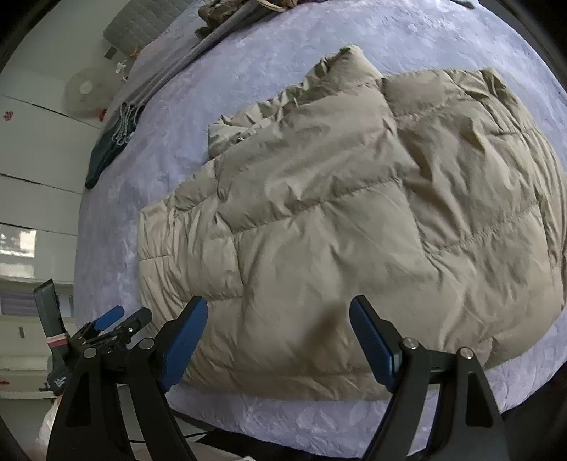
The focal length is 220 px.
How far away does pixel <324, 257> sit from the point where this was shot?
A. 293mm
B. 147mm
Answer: B. 147mm
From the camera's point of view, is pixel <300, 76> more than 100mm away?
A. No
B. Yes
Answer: B. Yes
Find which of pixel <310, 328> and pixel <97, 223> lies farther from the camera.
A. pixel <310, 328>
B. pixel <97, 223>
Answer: B. pixel <97, 223>
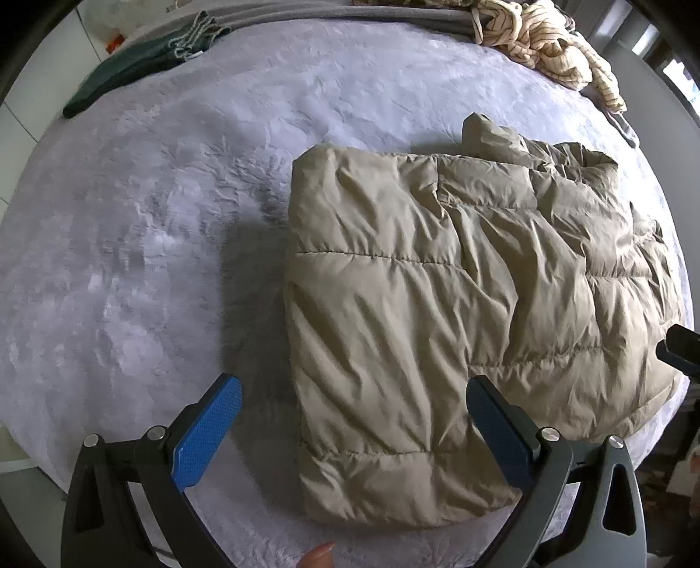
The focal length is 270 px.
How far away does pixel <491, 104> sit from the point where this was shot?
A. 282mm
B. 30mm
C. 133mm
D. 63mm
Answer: A. 282mm
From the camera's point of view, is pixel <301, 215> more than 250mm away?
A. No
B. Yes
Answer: A. No
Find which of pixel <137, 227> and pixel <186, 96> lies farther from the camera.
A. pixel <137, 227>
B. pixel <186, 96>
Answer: B. pixel <186, 96>
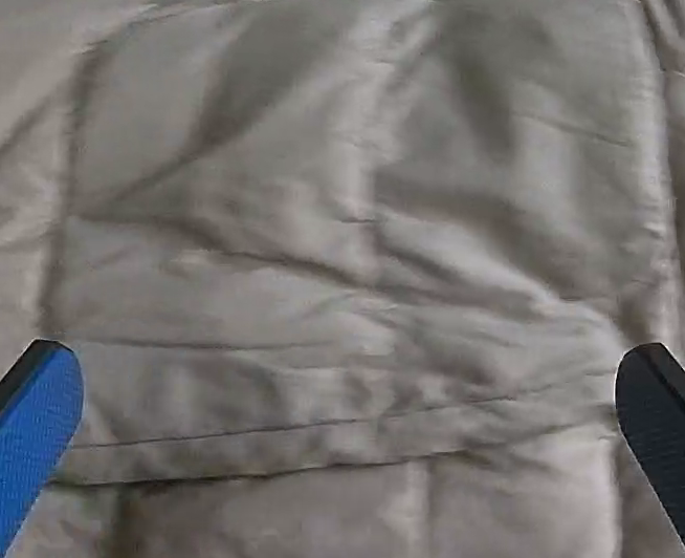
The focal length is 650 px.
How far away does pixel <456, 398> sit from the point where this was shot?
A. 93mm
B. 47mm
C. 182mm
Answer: C. 182mm
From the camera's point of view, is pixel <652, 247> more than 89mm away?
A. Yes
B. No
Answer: A. Yes
